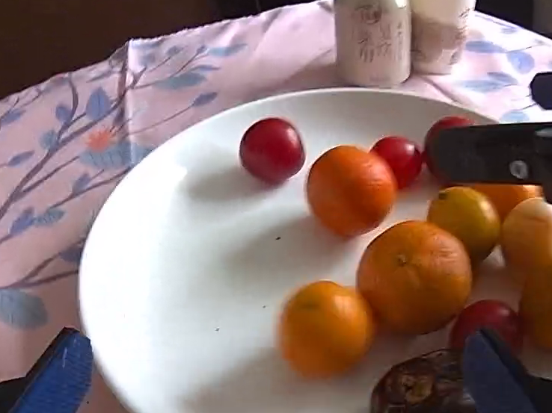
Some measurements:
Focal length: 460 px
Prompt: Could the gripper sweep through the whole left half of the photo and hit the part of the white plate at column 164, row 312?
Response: yes

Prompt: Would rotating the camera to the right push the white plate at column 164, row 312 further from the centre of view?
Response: yes

